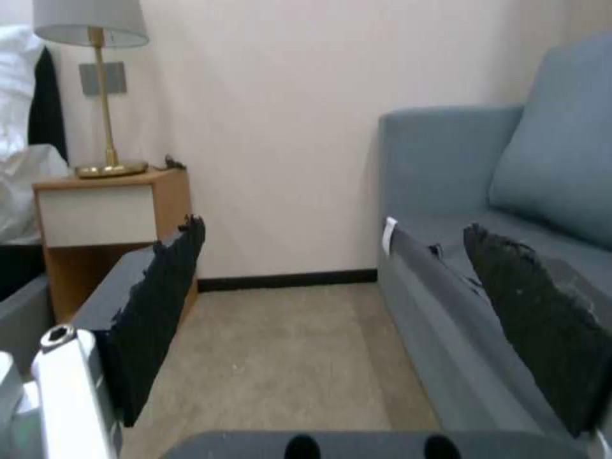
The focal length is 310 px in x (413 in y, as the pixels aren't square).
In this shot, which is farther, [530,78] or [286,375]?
[530,78]

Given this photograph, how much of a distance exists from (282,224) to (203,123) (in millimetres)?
466

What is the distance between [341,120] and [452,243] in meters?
0.709

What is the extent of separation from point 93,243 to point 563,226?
4.681 feet

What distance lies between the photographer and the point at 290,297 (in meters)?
1.349

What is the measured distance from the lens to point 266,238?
140.0 cm

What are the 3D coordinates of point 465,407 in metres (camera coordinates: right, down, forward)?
(0.301, 0.254, 0.587)

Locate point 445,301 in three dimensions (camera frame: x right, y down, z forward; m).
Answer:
(0.294, 0.115, 0.659)

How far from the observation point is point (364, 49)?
127.9 centimetres

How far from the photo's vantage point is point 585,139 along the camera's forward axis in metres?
0.810

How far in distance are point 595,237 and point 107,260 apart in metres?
1.664

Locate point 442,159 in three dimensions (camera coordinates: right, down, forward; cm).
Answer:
(52.0, -20.3, 119.2)

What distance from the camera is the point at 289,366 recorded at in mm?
964

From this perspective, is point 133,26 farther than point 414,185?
No

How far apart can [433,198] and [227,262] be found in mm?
900

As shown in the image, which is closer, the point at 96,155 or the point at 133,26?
the point at 133,26

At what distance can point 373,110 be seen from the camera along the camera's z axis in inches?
52.06

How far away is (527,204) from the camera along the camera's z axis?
96.3cm

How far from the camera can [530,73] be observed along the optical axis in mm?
1304

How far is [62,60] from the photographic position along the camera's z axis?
124.3 cm

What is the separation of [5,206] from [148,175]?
1.251ft
